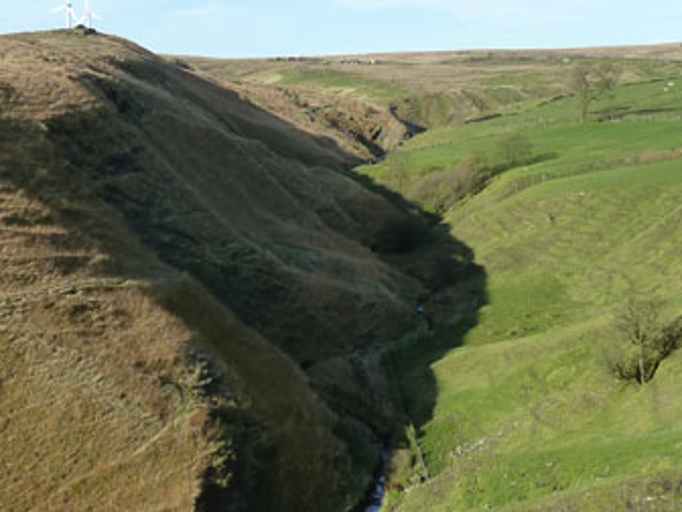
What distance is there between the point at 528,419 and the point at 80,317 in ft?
102

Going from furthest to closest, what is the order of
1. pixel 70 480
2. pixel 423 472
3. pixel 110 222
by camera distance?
pixel 110 222 > pixel 423 472 > pixel 70 480

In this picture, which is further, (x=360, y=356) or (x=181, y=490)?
(x=360, y=356)

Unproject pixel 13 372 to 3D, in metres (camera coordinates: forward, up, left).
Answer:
(54.46, -7.66, 21.44)

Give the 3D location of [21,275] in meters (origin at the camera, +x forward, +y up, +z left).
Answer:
(60.65, -1.44, 23.30)

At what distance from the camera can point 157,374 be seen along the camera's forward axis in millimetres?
57720

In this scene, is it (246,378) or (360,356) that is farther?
(360,356)

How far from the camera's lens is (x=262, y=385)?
64618 mm

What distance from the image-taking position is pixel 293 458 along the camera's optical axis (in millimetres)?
58747

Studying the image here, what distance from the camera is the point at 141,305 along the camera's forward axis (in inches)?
2484

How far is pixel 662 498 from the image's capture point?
38.0m

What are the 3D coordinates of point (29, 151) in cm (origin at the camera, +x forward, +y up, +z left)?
(7441, 931, 2790)

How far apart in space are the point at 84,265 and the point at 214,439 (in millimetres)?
18850

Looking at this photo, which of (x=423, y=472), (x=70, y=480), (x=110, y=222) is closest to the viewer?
(x=70, y=480)

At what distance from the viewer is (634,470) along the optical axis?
43.8 metres

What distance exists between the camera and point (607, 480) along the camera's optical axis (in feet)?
135

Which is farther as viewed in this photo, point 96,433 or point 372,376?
point 372,376

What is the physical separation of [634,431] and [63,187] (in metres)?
48.4

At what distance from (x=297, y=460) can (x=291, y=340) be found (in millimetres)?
19707

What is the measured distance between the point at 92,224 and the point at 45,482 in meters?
27.0

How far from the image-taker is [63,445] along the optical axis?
51832mm

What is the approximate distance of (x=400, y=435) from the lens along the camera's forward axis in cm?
6608

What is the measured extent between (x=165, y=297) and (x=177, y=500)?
65.1ft
